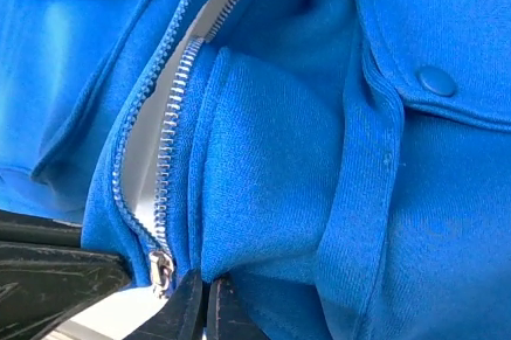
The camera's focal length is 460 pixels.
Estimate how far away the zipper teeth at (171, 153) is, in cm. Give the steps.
Physical size ≈ 6.3 cm
Endpoints: (158, 242), (188, 42)
Size in the image = √((188 − 158)² + (242 − 42)²) = 202 px
Depth = focal length × physical size ÷ size in the image = 460 × 6.3 ÷ 202 = 14.3 cm
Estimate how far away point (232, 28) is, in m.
0.17
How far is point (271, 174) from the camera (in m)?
0.14
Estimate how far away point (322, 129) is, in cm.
15.4
